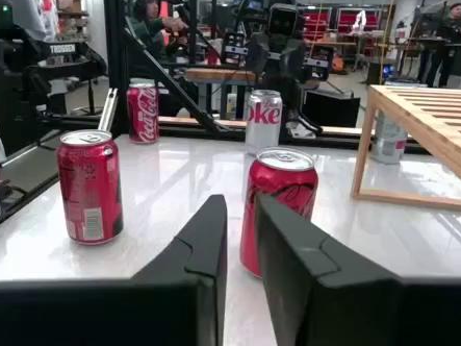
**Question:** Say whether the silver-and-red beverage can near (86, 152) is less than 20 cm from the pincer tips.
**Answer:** No

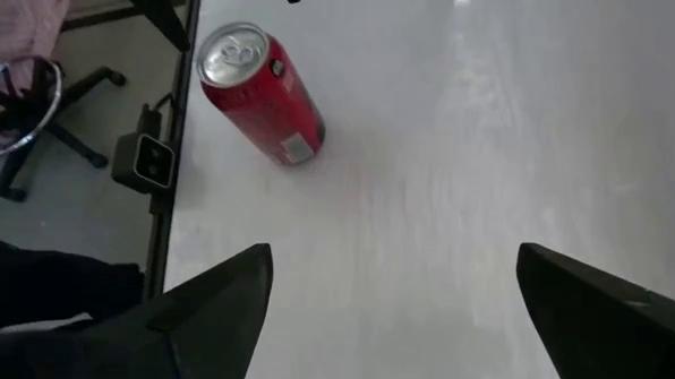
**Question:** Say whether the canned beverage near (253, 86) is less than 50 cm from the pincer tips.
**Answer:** Yes

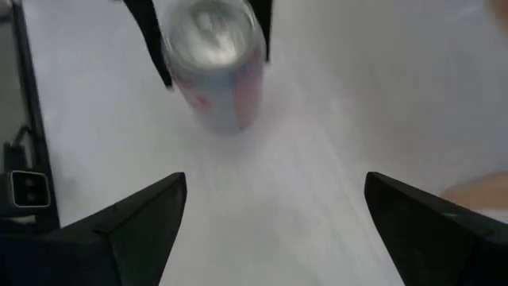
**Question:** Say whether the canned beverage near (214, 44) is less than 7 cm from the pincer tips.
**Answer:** No

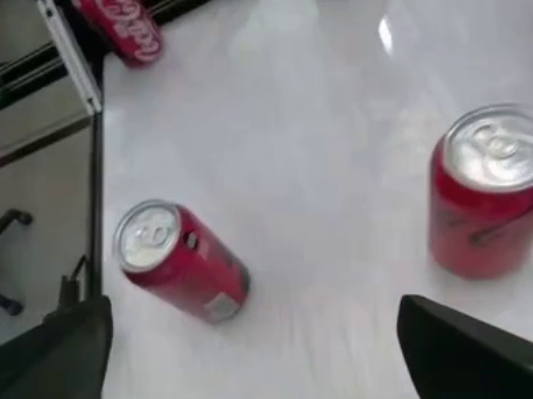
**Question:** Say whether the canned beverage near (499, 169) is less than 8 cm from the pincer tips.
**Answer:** No

